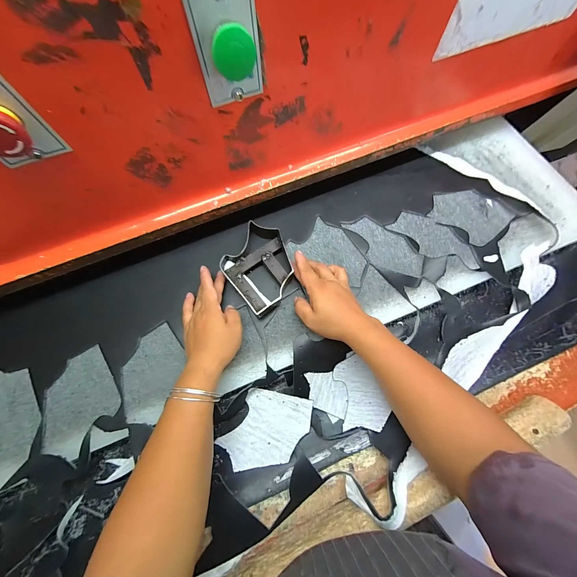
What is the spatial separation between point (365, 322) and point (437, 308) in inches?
7.25

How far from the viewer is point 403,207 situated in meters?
0.460

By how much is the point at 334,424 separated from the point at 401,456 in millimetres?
95

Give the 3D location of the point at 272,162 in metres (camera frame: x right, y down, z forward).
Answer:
(-0.024, -0.191, 0.373)

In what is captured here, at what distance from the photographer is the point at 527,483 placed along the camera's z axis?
214 millimetres

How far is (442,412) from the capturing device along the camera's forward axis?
28.2cm

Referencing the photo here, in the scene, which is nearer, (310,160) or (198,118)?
(198,118)

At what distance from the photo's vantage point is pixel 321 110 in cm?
33.2

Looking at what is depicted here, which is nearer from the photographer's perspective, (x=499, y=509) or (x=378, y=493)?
(x=499, y=509)

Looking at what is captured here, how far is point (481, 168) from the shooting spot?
19.45 inches

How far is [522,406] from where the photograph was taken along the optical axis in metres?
0.355

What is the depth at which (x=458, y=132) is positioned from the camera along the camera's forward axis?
20.08 inches

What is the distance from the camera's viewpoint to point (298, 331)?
387 mm

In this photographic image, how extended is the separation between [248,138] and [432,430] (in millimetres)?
423

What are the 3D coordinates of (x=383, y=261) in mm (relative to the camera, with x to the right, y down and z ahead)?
(165, -46, 427)

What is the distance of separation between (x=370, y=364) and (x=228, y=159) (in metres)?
0.336

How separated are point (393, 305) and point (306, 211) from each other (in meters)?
0.229

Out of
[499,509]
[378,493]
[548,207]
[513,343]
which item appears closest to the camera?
[499,509]

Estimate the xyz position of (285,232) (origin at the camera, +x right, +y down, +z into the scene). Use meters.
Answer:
(-0.006, -0.100, 0.443)

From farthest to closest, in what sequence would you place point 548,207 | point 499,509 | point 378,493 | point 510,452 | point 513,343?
point 548,207, point 513,343, point 378,493, point 510,452, point 499,509

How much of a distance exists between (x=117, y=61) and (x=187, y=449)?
0.374m

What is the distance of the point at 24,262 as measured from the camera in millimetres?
339
